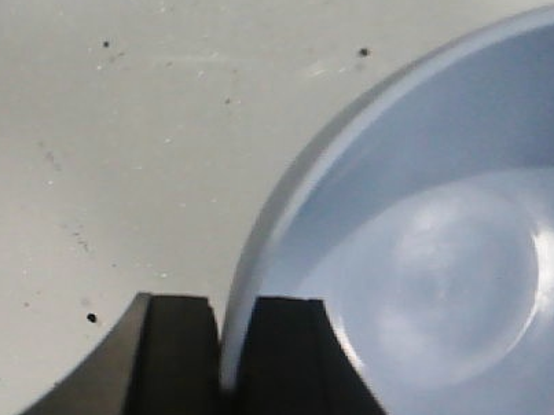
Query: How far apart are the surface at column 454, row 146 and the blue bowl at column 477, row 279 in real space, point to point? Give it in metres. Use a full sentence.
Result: From the surface at column 454, row 146 to the blue bowl at column 477, row 279 it is 0.038 m.
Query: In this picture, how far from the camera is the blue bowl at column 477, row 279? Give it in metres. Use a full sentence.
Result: Seen from the camera, the blue bowl at column 477, row 279 lies at a depth of 0.170 m.
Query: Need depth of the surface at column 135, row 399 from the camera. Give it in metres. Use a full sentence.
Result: The depth of the surface at column 135, row 399 is 0.085 m.
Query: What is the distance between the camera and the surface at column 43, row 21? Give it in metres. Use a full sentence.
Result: From the lens, the surface at column 43, row 21 is about 0.194 m away.
